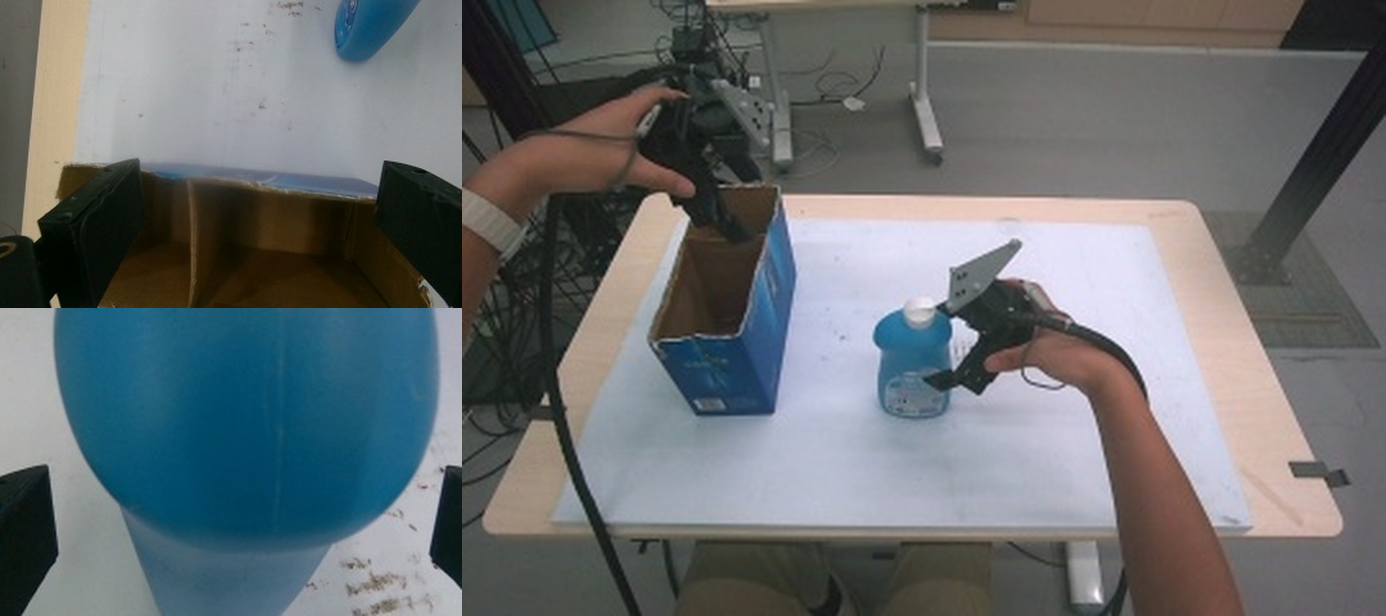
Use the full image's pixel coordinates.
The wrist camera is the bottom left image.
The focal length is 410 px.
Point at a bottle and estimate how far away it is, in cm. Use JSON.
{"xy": [248, 402], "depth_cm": 3.9}
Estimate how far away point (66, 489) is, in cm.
21.4
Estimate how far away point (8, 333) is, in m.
0.27
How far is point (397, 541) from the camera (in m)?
0.20
